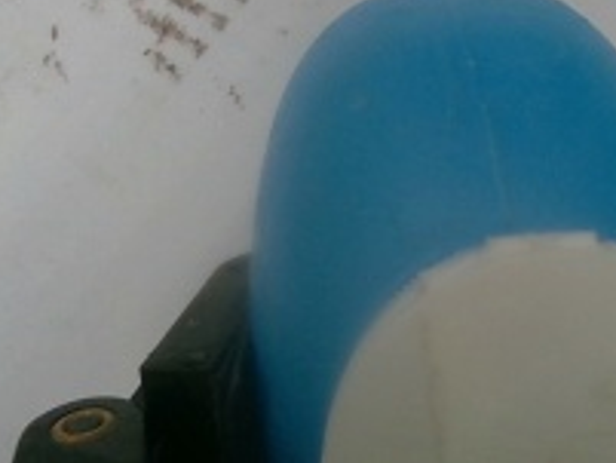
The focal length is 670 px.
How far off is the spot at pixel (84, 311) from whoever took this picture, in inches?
9.5

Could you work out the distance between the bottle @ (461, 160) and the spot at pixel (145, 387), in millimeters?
43

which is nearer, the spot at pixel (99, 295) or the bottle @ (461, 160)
bottle @ (461, 160)

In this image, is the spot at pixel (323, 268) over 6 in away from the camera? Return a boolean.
false

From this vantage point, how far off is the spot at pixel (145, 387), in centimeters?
7.7

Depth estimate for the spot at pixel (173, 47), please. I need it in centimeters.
23.7

